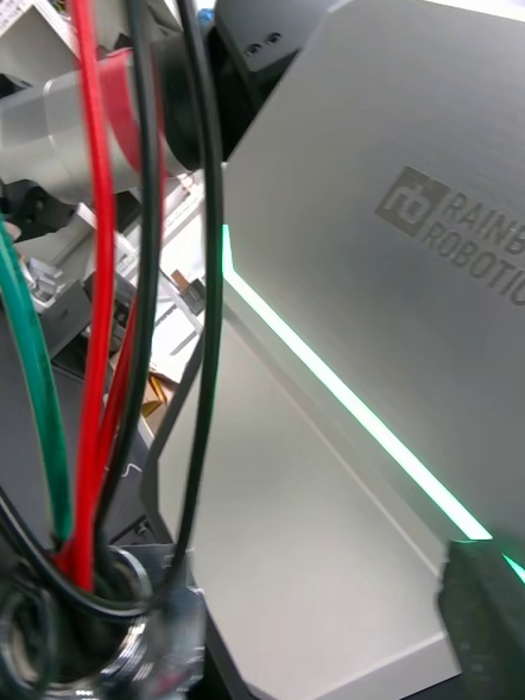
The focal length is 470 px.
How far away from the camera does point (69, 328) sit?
266.9 cm

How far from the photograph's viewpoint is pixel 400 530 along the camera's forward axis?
12.9 cm

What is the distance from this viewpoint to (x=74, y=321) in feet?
8.746

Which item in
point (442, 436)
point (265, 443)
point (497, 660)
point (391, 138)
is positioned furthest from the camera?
point (265, 443)

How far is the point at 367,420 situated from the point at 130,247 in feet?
9.593

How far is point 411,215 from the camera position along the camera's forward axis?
134 millimetres

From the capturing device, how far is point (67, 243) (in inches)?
112.33

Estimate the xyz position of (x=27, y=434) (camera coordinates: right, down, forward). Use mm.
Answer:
(-1069, 385, 2103)

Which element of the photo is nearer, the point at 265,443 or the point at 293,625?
the point at 293,625

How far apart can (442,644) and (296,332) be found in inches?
3.77

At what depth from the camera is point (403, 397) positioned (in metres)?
0.126

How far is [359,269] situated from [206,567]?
127 millimetres

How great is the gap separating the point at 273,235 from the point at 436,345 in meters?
0.078

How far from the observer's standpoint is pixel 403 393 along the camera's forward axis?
0.127 meters

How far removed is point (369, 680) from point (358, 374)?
0.085 m

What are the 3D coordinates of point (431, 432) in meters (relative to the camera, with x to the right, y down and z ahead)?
(0.043, 0.021, 0.119)

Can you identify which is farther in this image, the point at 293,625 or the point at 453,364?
the point at 293,625

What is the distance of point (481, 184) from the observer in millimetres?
121

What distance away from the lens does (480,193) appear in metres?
0.121

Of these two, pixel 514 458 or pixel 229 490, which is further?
pixel 229 490

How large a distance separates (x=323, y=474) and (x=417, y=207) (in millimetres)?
86

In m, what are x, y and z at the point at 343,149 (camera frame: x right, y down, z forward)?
(0.027, -0.068, 0.156)

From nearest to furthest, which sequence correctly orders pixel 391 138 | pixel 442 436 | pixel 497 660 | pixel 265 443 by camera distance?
pixel 497 660 < pixel 442 436 < pixel 391 138 < pixel 265 443
